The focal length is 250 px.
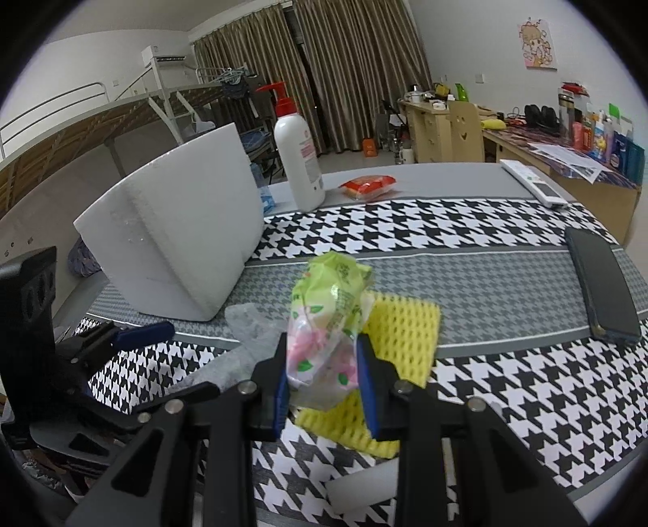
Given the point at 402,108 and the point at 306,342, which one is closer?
the point at 306,342

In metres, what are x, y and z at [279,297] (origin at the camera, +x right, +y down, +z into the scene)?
(-0.043, 0.020, 0.237)

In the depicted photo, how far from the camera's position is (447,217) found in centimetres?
27.5

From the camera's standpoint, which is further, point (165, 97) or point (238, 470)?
point (165, 97)

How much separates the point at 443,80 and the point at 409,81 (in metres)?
0.70

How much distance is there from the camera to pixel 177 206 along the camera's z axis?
0.18 meters

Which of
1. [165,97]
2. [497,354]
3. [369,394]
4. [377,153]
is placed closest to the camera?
[369,394]

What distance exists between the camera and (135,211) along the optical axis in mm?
145

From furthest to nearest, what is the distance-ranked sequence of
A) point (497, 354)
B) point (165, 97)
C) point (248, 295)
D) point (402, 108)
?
point (402, 108)
point (165, 97)
point (248, 295)
point (497, 354)

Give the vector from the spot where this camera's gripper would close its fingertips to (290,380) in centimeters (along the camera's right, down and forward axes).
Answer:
(-1.4, 0.5, -3.7)

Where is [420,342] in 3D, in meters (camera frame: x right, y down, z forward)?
(0.063, 0.044, 0.151)

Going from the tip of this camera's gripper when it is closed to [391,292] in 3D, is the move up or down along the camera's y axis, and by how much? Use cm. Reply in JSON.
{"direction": "up", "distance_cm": 2.2}

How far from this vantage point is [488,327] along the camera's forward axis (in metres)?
0.16

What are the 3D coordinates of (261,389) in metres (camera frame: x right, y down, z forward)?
(-0.022, 0.039, 0.079)

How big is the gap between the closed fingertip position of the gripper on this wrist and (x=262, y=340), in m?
0.07

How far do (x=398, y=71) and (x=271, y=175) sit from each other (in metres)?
2.41

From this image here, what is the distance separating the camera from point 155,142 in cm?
222.0

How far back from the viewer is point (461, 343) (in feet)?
0.51

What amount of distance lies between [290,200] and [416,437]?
412mm

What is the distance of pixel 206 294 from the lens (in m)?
0.22

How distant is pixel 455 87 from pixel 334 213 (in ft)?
9.04

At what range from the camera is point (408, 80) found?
2547mm

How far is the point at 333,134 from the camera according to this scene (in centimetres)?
330.6

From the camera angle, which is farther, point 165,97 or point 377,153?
point 377,153

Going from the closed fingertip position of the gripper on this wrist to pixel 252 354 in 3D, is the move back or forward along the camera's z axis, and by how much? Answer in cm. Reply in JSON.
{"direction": "forward", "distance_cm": 5.2}

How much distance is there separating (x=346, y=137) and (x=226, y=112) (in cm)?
202.5

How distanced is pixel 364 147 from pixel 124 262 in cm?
334.8
